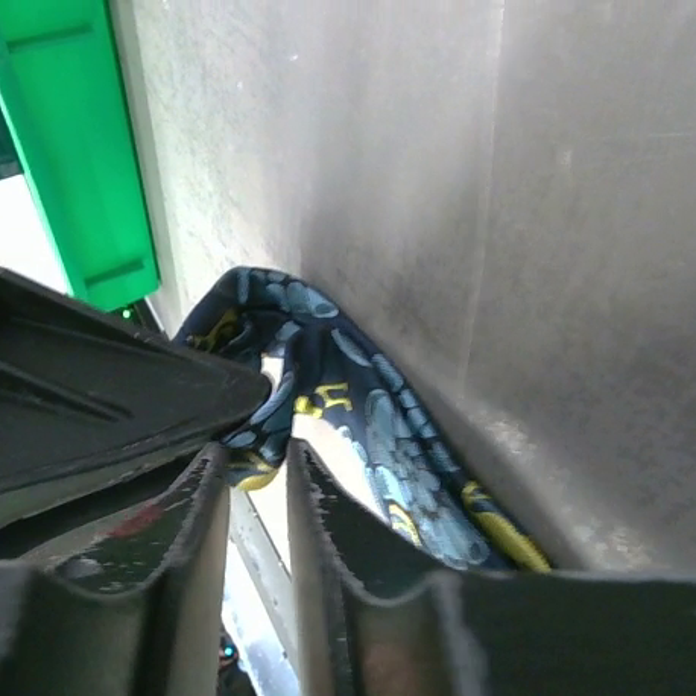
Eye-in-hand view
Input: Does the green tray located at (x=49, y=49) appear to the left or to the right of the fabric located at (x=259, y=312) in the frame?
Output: left
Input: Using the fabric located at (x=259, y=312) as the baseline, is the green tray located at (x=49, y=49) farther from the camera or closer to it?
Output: farther
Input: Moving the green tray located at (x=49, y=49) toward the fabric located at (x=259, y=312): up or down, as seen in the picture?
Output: down
